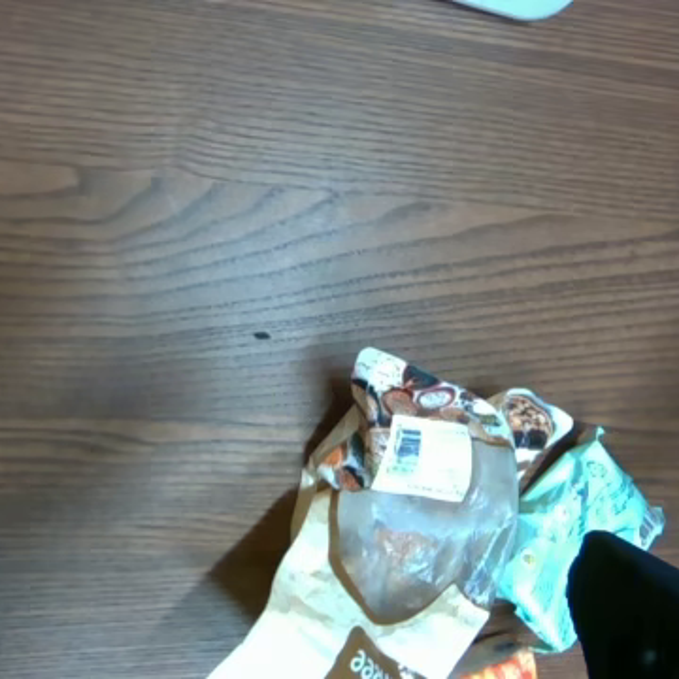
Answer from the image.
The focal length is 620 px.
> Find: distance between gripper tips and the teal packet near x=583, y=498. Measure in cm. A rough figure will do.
31 cm.
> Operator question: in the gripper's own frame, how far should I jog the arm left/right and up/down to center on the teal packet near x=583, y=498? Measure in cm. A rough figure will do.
18 cm right, 16 cm down.
